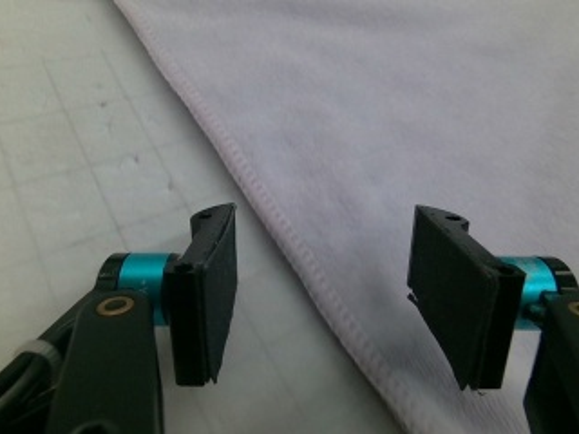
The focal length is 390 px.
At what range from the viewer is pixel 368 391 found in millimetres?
103

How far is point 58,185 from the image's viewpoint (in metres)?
0.110

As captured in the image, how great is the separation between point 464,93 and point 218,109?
0.123m

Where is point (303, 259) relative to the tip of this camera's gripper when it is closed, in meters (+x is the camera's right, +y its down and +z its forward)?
(-0.005, 0.005, 0.002)

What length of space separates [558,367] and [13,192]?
0.129 metres

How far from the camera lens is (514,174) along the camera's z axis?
0.551ft

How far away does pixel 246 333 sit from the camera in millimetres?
102

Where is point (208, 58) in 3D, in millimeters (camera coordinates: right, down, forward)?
(-32, -64, 157)

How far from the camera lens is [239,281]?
0.110 metres

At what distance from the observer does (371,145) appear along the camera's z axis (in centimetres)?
14.9

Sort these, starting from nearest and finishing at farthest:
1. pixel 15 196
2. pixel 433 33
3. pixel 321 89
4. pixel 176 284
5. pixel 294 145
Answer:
pixel 176 284 → pixel 15 196 → pixel 294 145 → pixel 321 89 → pixel 433 33

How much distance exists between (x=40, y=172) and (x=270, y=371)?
0.279 ft

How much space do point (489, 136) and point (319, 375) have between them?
5.37 inches

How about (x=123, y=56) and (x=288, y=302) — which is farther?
(x=123, y=56)

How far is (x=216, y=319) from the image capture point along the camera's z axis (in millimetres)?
74

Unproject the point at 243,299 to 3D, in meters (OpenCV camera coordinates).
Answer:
(-0.013, 0.022, 0.107)

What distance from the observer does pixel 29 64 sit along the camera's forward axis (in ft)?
0.431

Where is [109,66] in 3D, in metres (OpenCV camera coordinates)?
(-0.065, -0.054, 0.140)

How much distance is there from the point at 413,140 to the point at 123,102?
111 mm

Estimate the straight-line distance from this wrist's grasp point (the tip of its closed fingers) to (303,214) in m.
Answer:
0.016

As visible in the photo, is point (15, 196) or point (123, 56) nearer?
point (15, 196)

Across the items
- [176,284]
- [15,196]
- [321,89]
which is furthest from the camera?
[321,89]

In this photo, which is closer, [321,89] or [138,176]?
[138,176]

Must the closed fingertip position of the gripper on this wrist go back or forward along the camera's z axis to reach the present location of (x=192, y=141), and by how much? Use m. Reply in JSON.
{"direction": "forward", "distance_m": 0.018}

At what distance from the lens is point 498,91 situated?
20.1 cm

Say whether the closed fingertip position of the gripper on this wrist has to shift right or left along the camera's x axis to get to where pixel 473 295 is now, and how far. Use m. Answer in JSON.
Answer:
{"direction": "right", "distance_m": 0.025}

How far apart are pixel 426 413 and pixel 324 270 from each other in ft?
0.151
